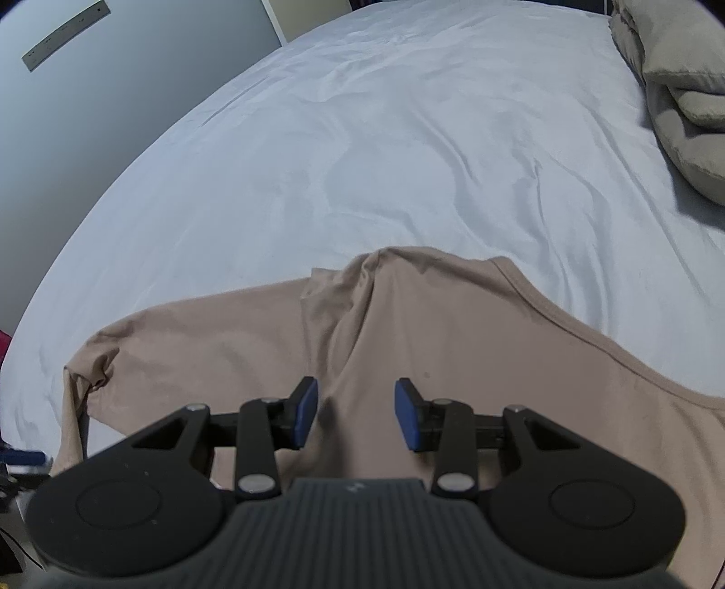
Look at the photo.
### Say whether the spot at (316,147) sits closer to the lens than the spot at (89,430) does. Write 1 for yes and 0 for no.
0

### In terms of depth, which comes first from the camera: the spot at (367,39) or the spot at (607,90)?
The spot at (607,90)

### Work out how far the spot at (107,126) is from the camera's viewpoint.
98.4 cm

